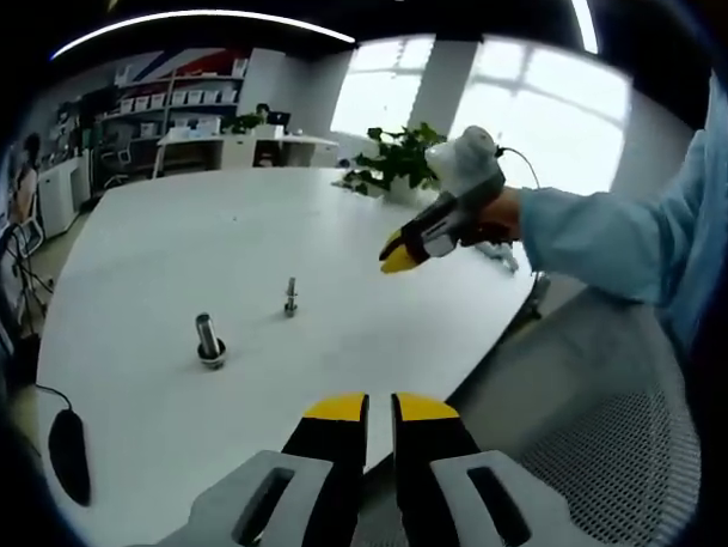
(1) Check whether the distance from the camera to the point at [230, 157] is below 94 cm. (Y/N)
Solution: N.
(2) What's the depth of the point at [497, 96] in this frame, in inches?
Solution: I'd estimate 70.5 in.
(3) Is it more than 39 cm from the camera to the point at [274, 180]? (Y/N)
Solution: Y.
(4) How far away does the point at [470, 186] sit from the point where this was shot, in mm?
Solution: Depth: 230 mm.
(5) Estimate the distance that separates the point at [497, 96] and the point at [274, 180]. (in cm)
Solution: It comes to 234.5 cm.
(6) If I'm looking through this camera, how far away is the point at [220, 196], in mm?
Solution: Close to 672 mm.
